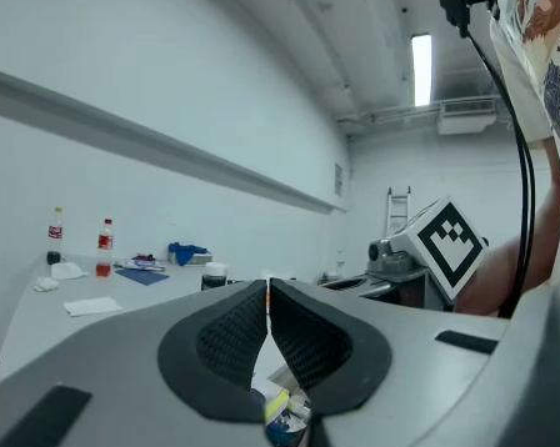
Report the depth value at the spot at pixel <216, 245>. [feet]

~4.6 feet.

Depth estimate for the spot at pixel <403, 146>, please. [feet]

~9.6 feet.

What is the direct line distance between the spot at pixel <374, 196> and the spot at pixel <413, 149>? [feet]

~3.6 feet.

Between the spot at pixel <186, 149> and the spot at pixel <216, 245>, what's the distance? [feet]

~2.4 feet.

